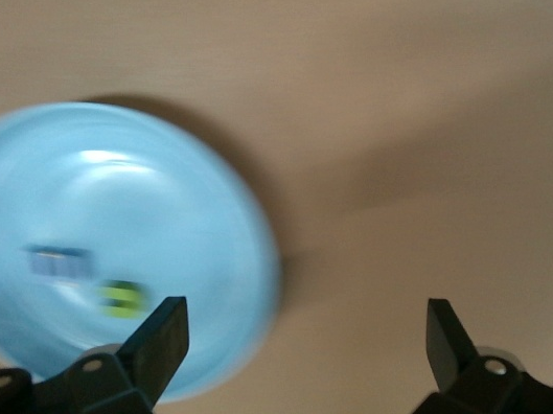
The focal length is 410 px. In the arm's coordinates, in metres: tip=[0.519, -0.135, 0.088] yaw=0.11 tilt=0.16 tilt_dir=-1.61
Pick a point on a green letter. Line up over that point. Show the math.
Green letter: pixel (121, 297)
Spot straight below the gripper: (319, 229)
Error right in the image ≈ -0.130 m
Error up in the image ≈ -0.043 m
Image right, in the arm's axes = (cos(yaw), sin(yaw)) = (cos(0.11), sin(0.11)) = (0.994, 0.110)
Image up, in the arm's axes = (-sin(yaw), cos(yaw)) = (-0.110, 0.994)
Move = error right × image right + error up × image up = -0.130 × (0.994, 0.110) + (-0.043) × (-0.110, 0.994) = (-0.124, -0.057) m
New position = tip + move = (0.519, -0.135) + (-0.124, -0.057) = (0.395, -0.192) m
Distance to move = √((-0.124)² + (-0.057)²) = 0.136 m
Lined up before moving (within 0.02 m)? 0.136 ≥ 0.02, so no
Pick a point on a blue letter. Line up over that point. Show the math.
Blue letter: pixel (61, 260)
Spot straight below the gripper: (319, 229)
Error right in the image ≈ -0.168 m
Error up in the image ≈ -0.019 m
Image right, in the arm's axes = (cos(yaw), sin(yaw)) = (cos(0.11), sin(0.11)) = (0.994, 0.110)
Image up, in the arm's axes = (-sin(yaw), cos(yaw)) = (-0.110, 0.994)
Move = error right × image right + error up × image up = -0.168 × (0.994, 0.110) + (-0.019) × (-0.110, 0.994) = (-0.165, -0.037) m
New position = tip + move = (0.519, -0.135) + (-0.165, -0.037) = (0.354, -0.172) m
Distance to move = √((-0.165)² + (-0.037)²) = 0.169 m
Lined up before moving (within 0.02 m)? 0.169 ≥ 0.02, so no
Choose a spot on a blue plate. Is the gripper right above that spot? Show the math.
Blue plate: pixel (130, 196)
Spot straight below the gripper: (319, 229)
Error right in the image ≈ -0.117 m
Error up in the image ≈ 0.024 m
Image right, in the arm's axes = (cos(yaw), sin(yaw)) = (cos(0.11), sin(0.11)) = (0.994, 0.110)
Image up, in the arm's axes = (-sin(yaw), cos(yaw)) = (-0.110, 0.994)
Move = error right × image right + error up × image up = -0.117 × (0.994, 0.110) + 0.024 × (-0.110, 0.994) = (-0.119, 0.011) m
New position = tip + move = (0.519, -0.135) + (-0.119, 0.011) = (0.400, -0.124) m
Distance to move = √((-0.119)² + 0.011²) = 0.120 m
Lined up (within 0.02 m)? 0.120 ≥ 0.02, so no
